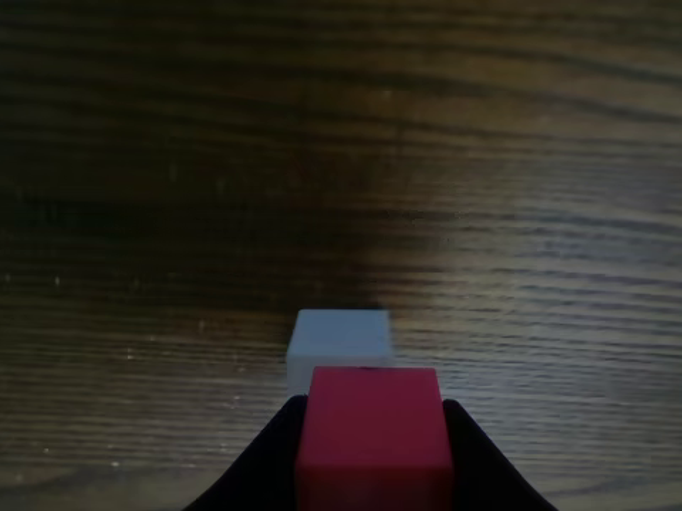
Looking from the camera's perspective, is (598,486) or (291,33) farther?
(598,486)

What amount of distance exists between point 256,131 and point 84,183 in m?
0.05

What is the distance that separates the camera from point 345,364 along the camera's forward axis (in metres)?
0.11

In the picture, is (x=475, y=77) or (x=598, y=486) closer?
(x=475, y=77)

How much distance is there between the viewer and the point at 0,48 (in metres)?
0.12

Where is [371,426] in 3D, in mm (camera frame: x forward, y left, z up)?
(80, -5, -30)

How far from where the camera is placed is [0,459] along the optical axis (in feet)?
0.51

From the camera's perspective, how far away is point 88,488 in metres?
0.16

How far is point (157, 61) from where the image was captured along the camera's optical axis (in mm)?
117

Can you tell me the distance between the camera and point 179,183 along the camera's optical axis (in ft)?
0.41

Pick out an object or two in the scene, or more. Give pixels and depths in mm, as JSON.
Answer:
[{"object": "red cube", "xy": [374, 416], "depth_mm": 82}, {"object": "white cube", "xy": [340, 338], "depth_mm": 118}, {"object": "tabletop", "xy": [635, 213], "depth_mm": 124}]

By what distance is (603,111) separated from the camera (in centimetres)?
11.6

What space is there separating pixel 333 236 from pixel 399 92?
42 millimetres

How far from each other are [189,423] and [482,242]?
107mm

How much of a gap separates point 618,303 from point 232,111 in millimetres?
122

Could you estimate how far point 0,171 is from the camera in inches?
4.97

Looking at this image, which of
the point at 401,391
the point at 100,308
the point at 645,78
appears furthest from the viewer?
the point at 100,308

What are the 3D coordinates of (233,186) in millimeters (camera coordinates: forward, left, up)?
(125, 28, 18)
